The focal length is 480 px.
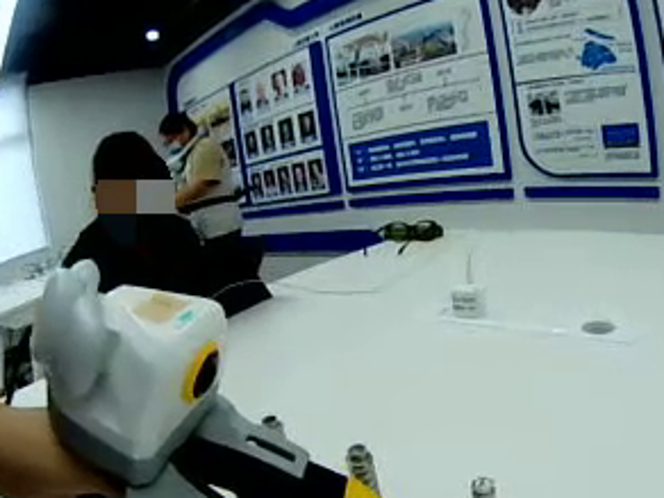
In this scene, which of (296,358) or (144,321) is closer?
(144,321)

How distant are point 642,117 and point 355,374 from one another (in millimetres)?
1961

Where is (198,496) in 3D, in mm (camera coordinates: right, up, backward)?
(-60, -100, -176)

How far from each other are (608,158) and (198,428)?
221.0 centimetres

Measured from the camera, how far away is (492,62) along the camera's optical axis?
7.282ft

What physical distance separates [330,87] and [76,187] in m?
2.833

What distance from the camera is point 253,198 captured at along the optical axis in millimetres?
4048

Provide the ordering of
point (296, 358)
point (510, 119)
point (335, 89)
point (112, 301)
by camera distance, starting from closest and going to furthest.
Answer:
point (112, 301) < point (296, 358) < point (510, 119) < point (335, 89)

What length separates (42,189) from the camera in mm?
4055

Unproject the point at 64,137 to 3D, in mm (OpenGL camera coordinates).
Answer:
(-2722, 1190, -4211)

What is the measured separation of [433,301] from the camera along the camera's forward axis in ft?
2.235

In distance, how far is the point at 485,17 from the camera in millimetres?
2172

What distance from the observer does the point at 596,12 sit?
1.752m

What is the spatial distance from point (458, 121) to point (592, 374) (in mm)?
2277

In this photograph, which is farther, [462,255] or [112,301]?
[462,255]

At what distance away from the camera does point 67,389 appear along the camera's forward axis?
0.516ft

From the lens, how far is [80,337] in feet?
0.504

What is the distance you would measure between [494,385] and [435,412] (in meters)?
0.065

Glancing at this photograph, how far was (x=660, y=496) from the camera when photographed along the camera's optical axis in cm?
20.6

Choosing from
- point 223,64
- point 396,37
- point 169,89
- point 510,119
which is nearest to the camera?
point 510,119

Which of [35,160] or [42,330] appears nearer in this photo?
[42,330]

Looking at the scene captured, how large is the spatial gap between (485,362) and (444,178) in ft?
7.498

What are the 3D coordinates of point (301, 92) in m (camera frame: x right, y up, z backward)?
(-0.246, 1.124, -3.303)
